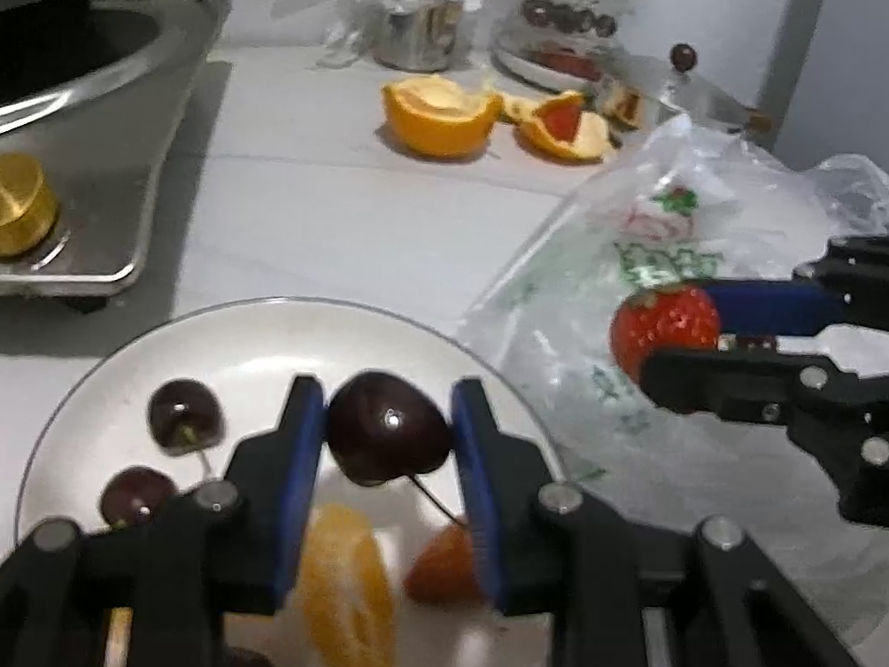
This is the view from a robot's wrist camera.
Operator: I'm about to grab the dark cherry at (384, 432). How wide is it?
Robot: About 2.5 centimeters
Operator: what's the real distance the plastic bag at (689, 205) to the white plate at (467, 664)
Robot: About 26.4 centimeters
